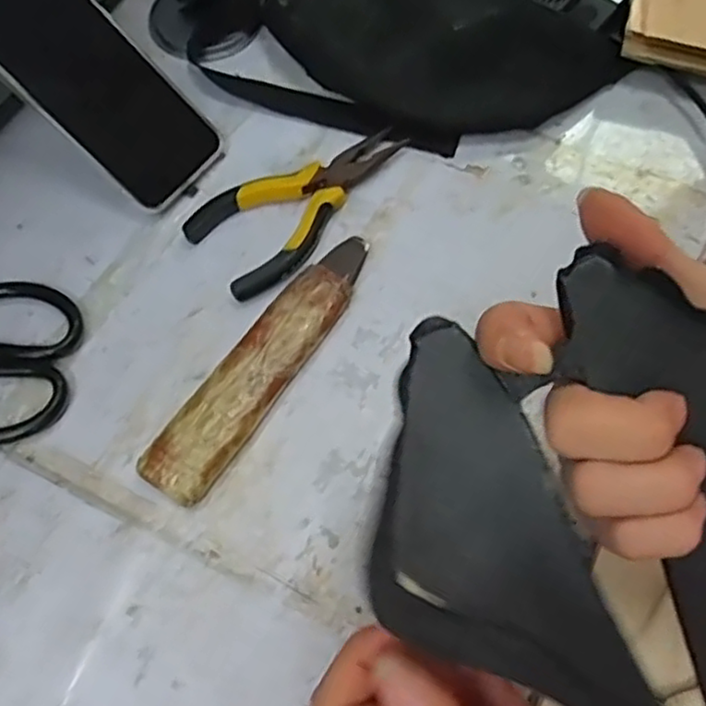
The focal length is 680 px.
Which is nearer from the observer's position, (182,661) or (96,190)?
(182,661)

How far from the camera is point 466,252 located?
1.466ft

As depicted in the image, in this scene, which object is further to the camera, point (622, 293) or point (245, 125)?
point (245, 125)

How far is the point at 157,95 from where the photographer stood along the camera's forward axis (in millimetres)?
448

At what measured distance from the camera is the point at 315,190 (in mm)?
449

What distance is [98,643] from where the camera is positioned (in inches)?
13.95

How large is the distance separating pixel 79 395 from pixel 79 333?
4.1 centimetres

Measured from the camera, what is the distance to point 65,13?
0.42m

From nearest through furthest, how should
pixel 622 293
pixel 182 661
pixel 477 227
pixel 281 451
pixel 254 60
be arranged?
pixel 622 293
pixel 182 661
pixel 281 451
pixel 477 227
pixel 254 60

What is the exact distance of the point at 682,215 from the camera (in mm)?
450

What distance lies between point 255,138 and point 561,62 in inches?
8.58

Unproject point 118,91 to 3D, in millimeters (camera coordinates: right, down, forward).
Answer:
(-145, -163, 437)

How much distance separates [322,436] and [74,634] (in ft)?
0.53

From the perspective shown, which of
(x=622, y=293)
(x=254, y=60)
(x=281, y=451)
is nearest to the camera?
(x=622, y=293)

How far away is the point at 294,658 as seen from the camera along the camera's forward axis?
0.35 metres

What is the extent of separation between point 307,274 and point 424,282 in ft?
0.25

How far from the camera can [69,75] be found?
0.42m

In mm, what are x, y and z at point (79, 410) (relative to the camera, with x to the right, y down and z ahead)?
(-157, 33, 404)

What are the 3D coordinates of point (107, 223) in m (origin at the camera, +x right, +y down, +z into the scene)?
(-0.158, -0.084, 0.453)

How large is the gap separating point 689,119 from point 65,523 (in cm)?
49.2

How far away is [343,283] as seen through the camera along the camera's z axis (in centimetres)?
41.9

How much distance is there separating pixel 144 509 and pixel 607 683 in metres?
0.25

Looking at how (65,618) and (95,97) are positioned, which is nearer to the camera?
(65,618)
